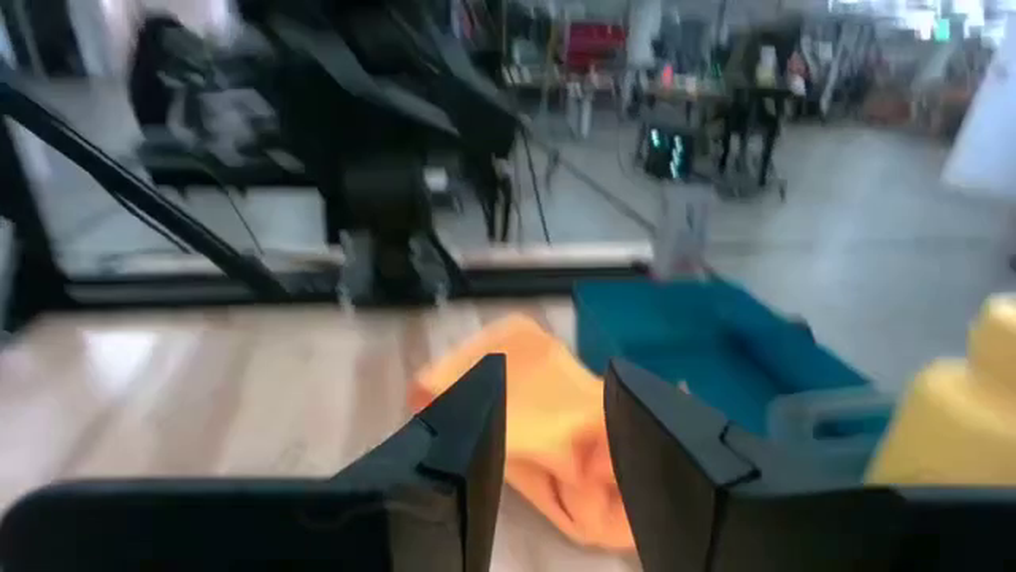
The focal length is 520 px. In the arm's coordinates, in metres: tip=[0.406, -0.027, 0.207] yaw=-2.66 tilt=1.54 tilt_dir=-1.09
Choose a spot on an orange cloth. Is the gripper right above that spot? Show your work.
Orange cloth: pixel (546, 421)
Where the gripper would land: below the image
Gap right in the image ≈ 0.023 m
Gap up in the image ≈ 0.195 m
Image right, in the arm's axes = (cos(yaw), sin(yaw)) = (cos(-2.66), sin(-2.66)) = (-0.886, -0.463)
Image up, in the arm's axes = (-sin(yaw), cos(yaw)) = (0.463, -0.886)
Move = gap right · image right + gap up · image up = 0.023 · (-0.886, -0.463) + 0.195 · (0.463, -0.886) = (0.070, -0.183) m
Target = tip + move = (0.406, -0.027) + (0.070, -0.183) = (0.476, -0.210) m
Length of the move = √(0.070² + (-0.183)²) = 0.196 m
Lined up (within 0.02 m)? 0.196 ≥ 0.02, so no
